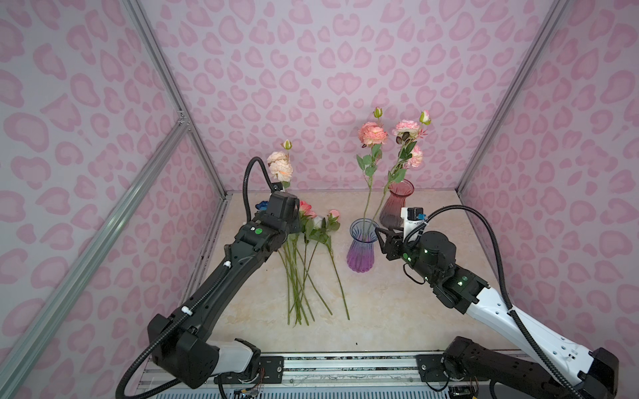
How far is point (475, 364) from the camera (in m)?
0.60
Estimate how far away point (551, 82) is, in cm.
76.0
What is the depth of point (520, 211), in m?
0.90
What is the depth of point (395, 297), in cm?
89.5
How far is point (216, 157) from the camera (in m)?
1.11
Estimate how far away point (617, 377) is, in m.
0.41
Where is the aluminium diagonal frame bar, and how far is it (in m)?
(104, 238), 0.589 m
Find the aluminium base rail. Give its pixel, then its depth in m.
(315, 371), 0.764 m
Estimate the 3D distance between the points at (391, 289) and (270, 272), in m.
0.46
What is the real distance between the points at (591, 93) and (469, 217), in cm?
62.7
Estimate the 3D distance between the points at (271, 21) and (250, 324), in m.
0.96
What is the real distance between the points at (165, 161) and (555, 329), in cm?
132.9
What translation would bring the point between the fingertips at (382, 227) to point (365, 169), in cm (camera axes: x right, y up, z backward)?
-4.3, 17.8, -4.1
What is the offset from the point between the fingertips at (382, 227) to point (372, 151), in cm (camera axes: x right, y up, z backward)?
-2.4, 23.1, -3.1
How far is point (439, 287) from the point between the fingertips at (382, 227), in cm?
23.7
